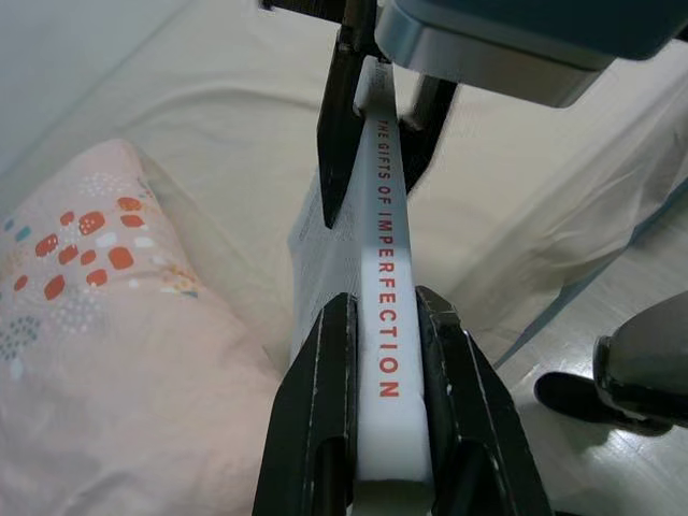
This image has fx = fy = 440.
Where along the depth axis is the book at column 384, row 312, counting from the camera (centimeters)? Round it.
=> 9
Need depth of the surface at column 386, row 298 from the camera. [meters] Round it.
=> 0.09
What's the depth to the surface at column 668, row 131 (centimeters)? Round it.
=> 43
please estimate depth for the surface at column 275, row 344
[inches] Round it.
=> 18
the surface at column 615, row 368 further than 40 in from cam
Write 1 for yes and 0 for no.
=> 0
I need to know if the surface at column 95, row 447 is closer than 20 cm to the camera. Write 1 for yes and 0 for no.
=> 0
